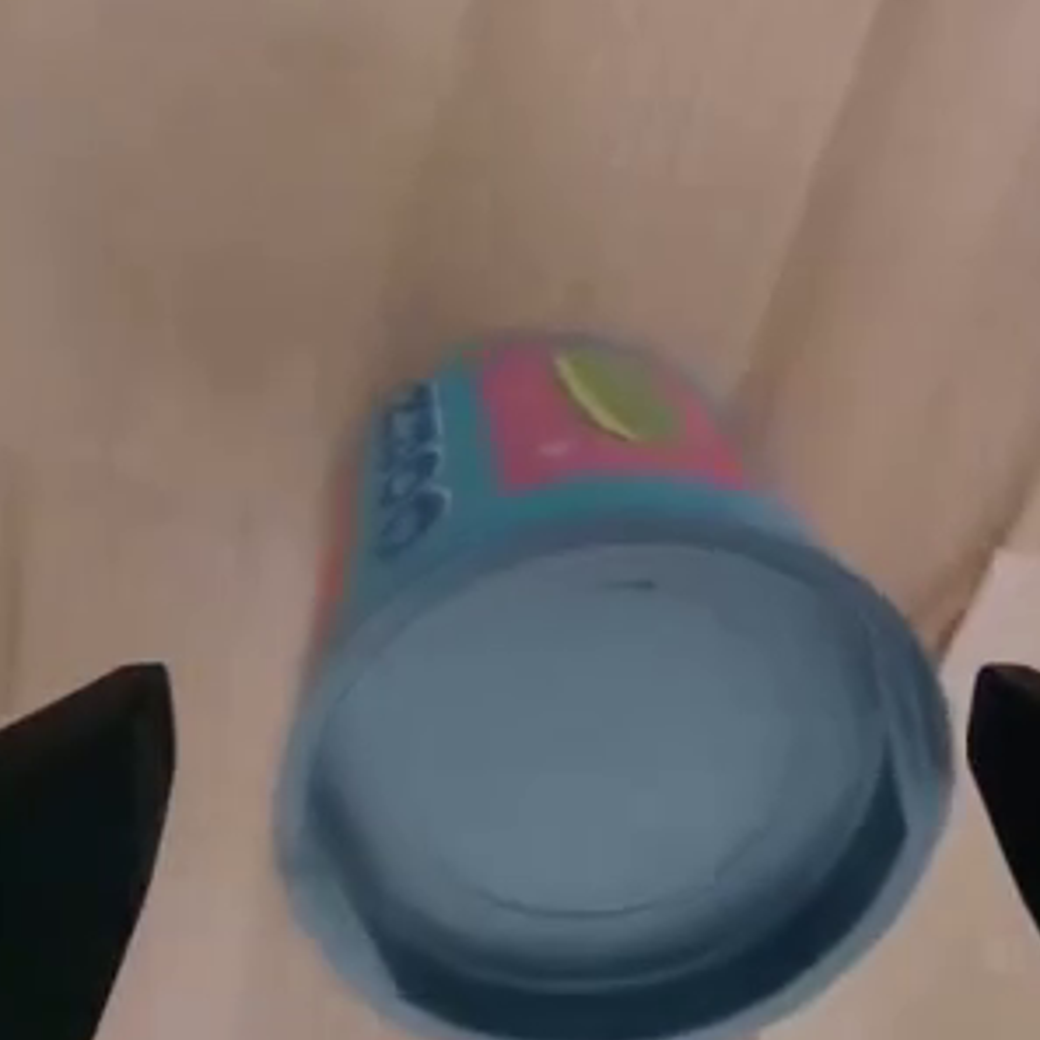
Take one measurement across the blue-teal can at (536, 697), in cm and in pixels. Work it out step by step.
Physical size ≈ 6.4 cm
Endpoints: (312, 648), (951, 790)
Apparent size = √((951 − 312)² + (790 − 648)²) = 655 px
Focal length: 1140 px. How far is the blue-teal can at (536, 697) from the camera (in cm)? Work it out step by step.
Distance from the camera = focal length × physical size / apparent size = 1140 × 6.4 / 655 = 11.1 cm
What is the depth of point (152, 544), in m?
0.154
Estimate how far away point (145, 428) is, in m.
0.148
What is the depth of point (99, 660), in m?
0.161
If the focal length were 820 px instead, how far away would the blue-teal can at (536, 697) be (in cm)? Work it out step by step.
Distance from the camera = focal length × physical size / apparent size = 820 × 6.4 / 655 = 8.0 cm
